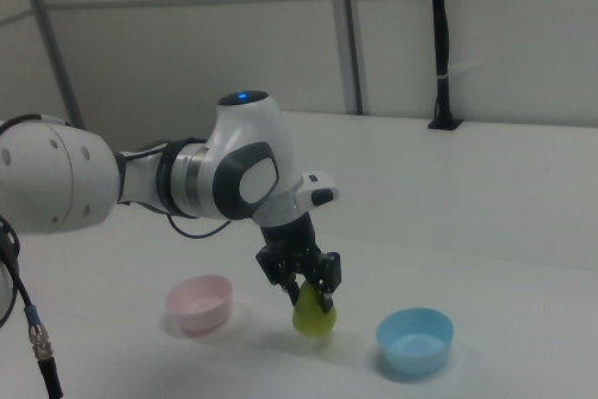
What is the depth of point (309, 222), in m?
1.050
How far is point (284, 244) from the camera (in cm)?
103.5
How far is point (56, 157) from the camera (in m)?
0.678
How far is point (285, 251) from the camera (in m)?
1.042
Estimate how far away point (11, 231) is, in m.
0.629
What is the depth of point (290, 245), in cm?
103.6
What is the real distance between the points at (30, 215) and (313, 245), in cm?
46.2
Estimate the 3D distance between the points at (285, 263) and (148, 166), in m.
0.256
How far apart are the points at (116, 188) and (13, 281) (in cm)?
17.2
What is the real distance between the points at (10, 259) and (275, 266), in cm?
55.7
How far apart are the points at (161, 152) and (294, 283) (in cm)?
31.1
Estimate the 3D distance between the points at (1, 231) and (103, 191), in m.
0.128
